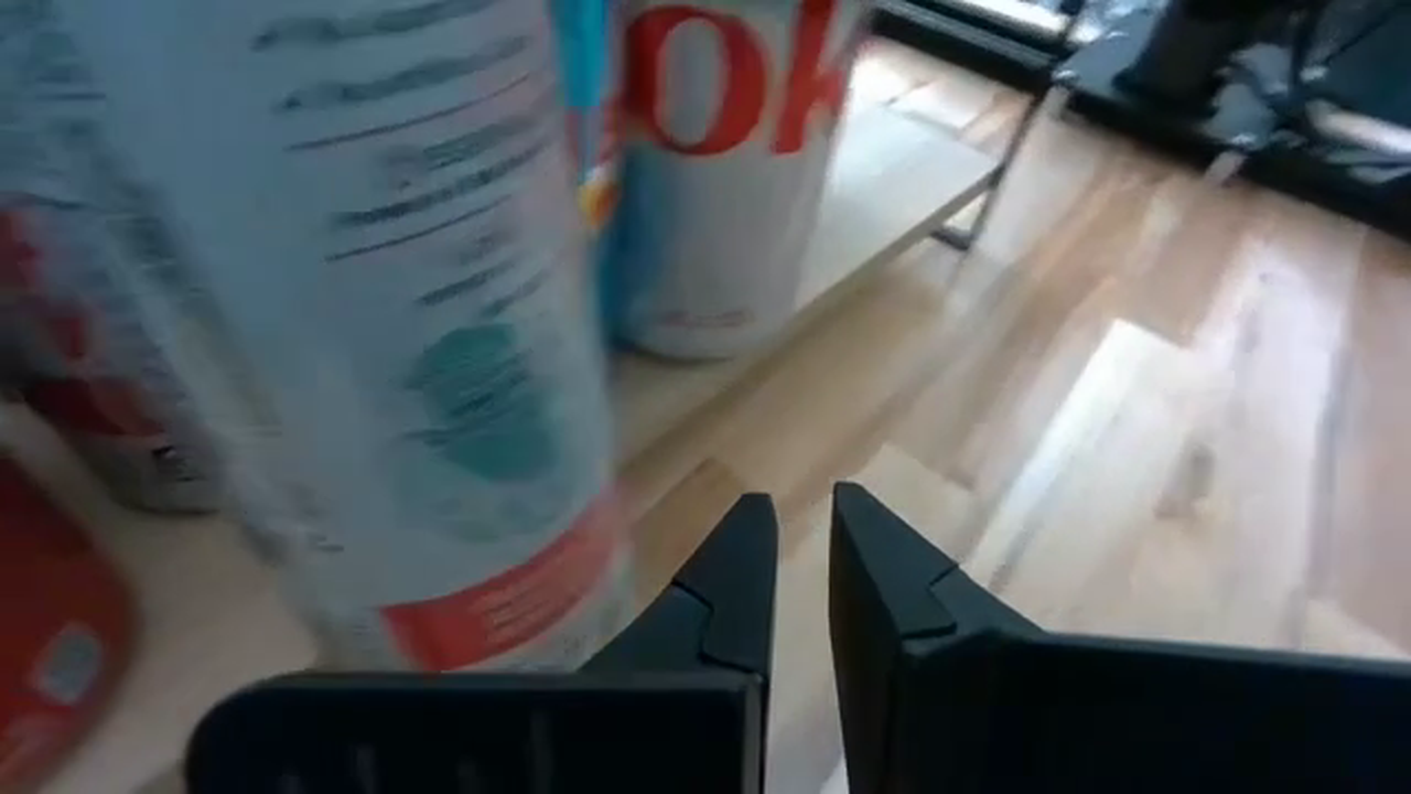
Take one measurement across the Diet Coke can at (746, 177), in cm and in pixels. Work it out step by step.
Actual span ≈ 4.6 cm
Edge pixels: (626, 169), (824, 183)
Span in the image = √((824 − 626)² + (183 − 169)²) = 198 px
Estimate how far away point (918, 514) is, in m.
0.238
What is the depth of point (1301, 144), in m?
0.418
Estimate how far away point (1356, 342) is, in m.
0.338
